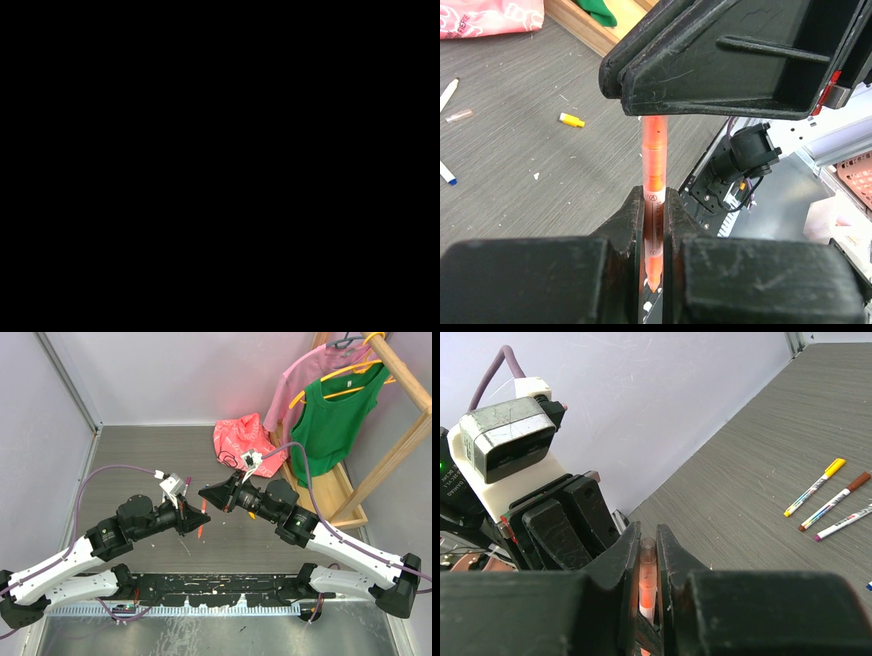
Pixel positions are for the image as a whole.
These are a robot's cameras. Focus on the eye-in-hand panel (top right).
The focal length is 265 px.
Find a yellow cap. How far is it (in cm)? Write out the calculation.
Location: (571, 120)
Endpoints: (559, 116), (584, 124)
Span in pixels = sqrt((584 - 559)**2 + (124 - 116)**2) = 26 px
Actual span ~ 4.3 cm
Distance from the camera = focal length * actual span / span in pixels = 265 * 4.3 / 26 = 43.8 cm
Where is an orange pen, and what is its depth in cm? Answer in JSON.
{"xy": [654, 229], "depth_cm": 12.4}
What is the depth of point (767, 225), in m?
0.582
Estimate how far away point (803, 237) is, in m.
0.623
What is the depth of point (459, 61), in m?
0.405
